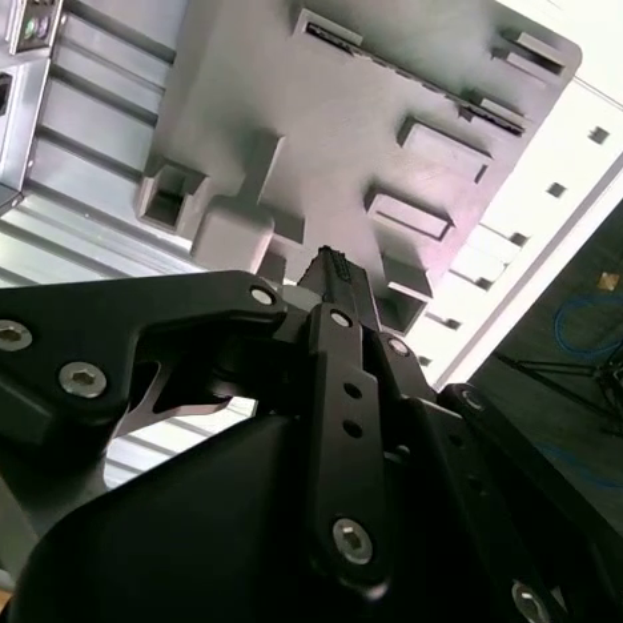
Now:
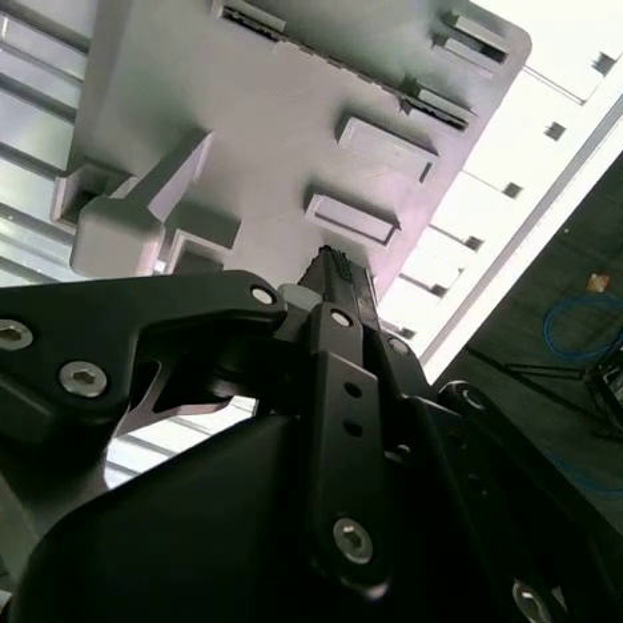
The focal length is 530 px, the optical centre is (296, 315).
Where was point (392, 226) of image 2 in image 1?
[446, 224]
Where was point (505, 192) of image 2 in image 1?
[550, 191]
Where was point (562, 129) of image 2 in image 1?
[606, 134]
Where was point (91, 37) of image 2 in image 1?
[176, 49]
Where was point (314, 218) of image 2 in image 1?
[376, 216]
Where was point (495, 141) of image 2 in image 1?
[544, 145]
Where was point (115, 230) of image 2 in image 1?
[237, 225]
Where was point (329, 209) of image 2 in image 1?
[389, 208]
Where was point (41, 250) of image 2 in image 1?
[114, 246]
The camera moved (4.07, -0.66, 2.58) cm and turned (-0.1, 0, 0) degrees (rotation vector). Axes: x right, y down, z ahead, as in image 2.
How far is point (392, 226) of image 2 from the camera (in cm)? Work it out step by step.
Same point in image 1: (446, 224)
Lens distortion: small
Corrected for the turn = (446, 224) rotated by (0.1, 0, 0) degrees = (446, 223)
Parallax in x = 446 - 392 = 54 px
Pixels from centre = 446 - 296 = 150 px
Depth = (focal length × move right - pixels from centre × move ahead) / parallax = (530 × 4.07 - 150 × 2.58) / 54 = (2157.1 - 387) / 54 = 1770.1 / 54 = 32.8 cm
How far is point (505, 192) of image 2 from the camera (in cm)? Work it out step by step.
Same point in image 1: (550, 191)
Lens distortion: small
Corrected for the turn = (550, 191) rotated by (0.1, 0, 0) degrees = (550, 190)
Parallax in x = 550 - 505 = 45 px
Pixels from centre = 550 - 296 = 254 px
Depth = (focal length × move right - pixels from centre × move ahead) / parallax = (530 × 4.07 - 254 × 2.58) / 45 = (2157.1 - 655.32) / 45 = 1501.78 / 45 = 33.4 cm
